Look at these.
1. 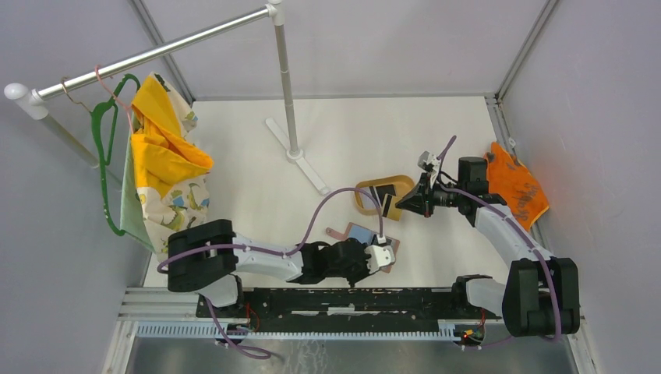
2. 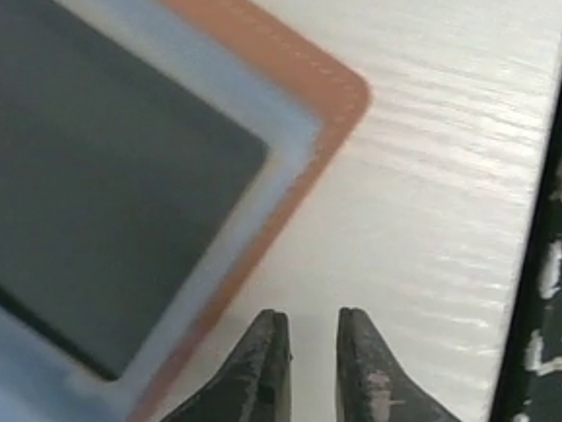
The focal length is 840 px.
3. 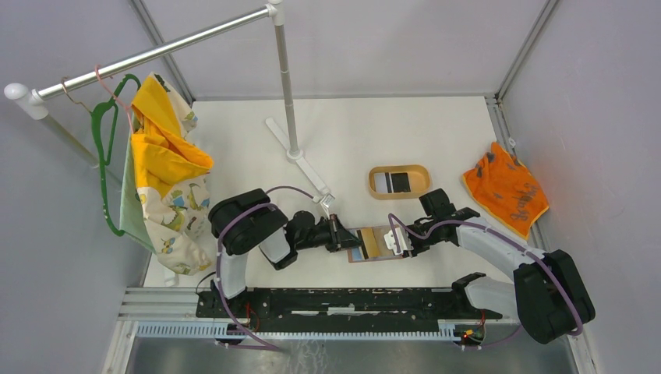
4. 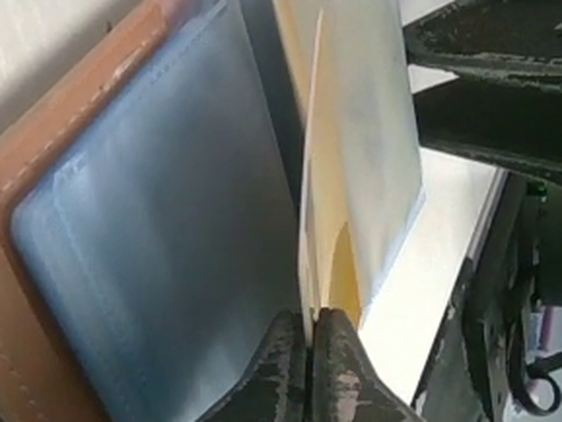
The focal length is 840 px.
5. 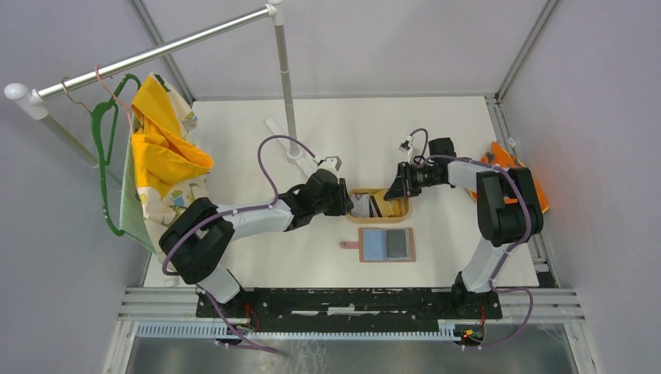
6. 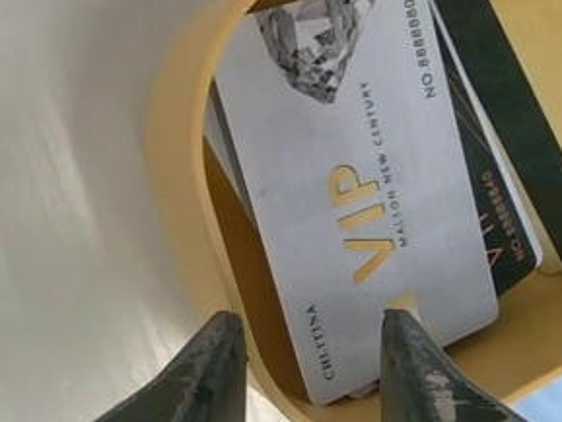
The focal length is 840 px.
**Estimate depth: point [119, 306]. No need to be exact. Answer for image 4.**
0.12 m

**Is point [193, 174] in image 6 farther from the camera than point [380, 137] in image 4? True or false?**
False

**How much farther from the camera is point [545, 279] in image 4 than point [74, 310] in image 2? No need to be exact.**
0.24 m

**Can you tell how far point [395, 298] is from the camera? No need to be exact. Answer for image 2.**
0.17 m

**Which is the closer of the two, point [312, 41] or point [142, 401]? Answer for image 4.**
Point [142, 401]

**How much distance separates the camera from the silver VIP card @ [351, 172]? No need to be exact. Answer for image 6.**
0.18 m

